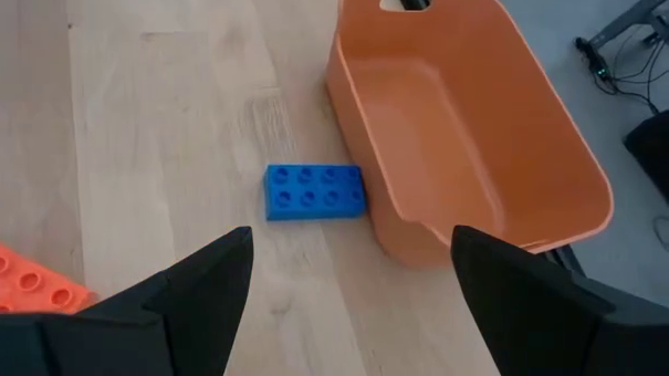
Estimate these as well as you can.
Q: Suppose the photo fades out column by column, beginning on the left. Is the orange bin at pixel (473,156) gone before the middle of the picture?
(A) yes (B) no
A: (B) no
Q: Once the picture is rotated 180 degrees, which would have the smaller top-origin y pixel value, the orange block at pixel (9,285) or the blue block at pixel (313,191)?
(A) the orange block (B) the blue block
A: (A) the orange block
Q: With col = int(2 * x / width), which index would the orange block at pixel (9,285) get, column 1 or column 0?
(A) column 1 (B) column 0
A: (B) column 0
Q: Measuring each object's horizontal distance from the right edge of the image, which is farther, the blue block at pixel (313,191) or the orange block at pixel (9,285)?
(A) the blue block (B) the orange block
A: (B) the orange block
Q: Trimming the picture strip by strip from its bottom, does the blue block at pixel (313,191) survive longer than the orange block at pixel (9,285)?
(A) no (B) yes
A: (B) yes
